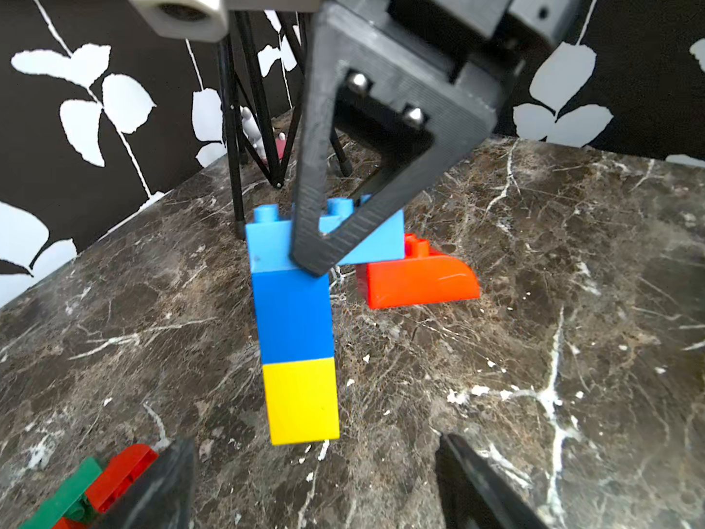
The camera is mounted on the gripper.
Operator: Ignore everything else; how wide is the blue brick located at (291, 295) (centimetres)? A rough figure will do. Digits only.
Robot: 3
